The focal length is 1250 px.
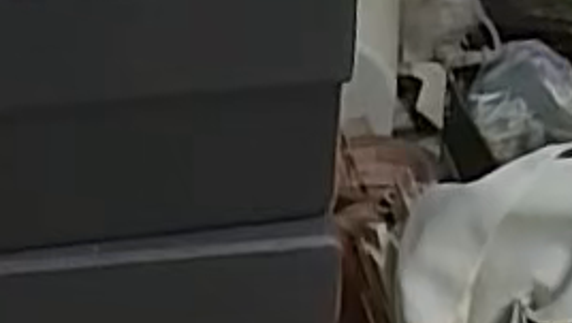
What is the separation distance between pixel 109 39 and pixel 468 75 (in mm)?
640

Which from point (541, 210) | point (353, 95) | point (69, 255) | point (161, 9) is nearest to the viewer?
point (161, 9)

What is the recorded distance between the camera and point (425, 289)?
2.613ft

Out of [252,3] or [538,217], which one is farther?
[538,217]

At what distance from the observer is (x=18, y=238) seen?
0.402m

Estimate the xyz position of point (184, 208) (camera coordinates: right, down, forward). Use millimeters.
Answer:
(-33, 15, 413)

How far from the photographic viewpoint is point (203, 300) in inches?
16.52

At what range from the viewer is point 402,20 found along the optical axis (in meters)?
1.142

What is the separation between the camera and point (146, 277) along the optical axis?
16.25 inches

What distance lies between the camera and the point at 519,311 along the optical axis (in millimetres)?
776

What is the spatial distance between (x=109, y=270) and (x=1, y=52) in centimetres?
8.4

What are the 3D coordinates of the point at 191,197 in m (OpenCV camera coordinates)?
(-0.031, 0.012, 0.411)

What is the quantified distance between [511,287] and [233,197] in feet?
1.345

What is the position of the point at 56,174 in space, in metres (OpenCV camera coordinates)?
(-0.070, 0.004, 0.393)

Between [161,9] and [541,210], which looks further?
[541,210]

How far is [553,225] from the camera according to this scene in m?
0.755

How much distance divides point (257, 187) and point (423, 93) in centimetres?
76.4

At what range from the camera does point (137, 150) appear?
39.2 centimetres

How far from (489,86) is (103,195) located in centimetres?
60.5

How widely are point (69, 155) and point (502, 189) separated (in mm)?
422

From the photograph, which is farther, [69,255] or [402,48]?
[402,48]

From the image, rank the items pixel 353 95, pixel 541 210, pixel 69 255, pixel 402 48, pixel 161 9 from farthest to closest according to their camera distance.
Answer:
1. pixel 402 48
2. pixel 353 95
3. pixel 541 210
4. pixel 69 255
5. pixel 161 9

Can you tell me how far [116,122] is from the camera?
38.6 cm
